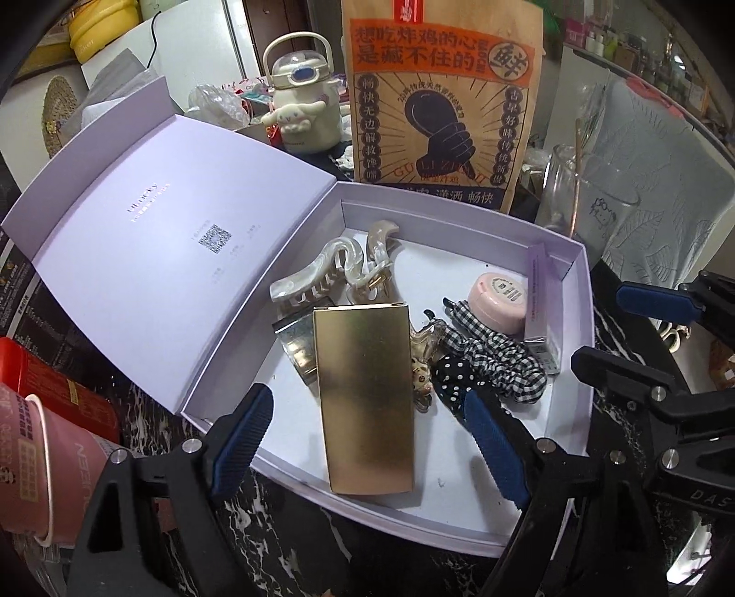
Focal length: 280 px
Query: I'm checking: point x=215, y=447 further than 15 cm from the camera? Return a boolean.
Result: False
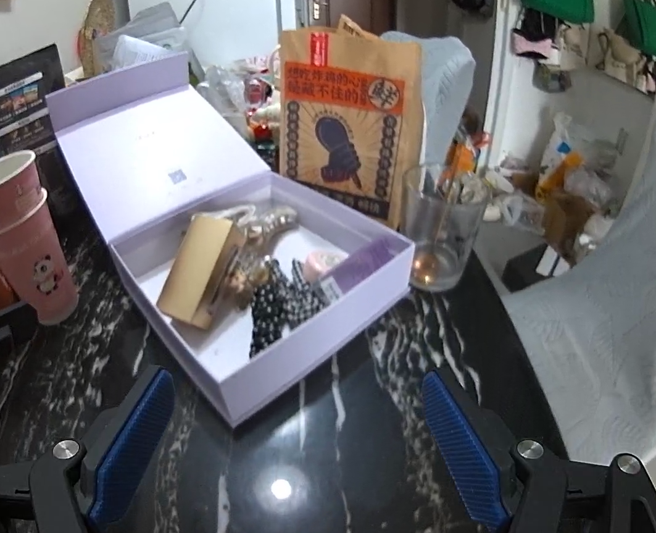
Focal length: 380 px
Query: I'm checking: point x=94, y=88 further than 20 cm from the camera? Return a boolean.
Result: True
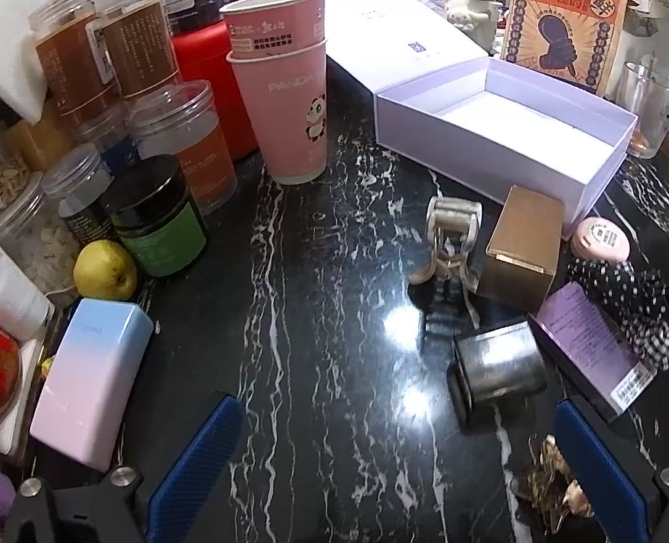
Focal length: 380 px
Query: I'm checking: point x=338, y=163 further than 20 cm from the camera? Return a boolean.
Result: True
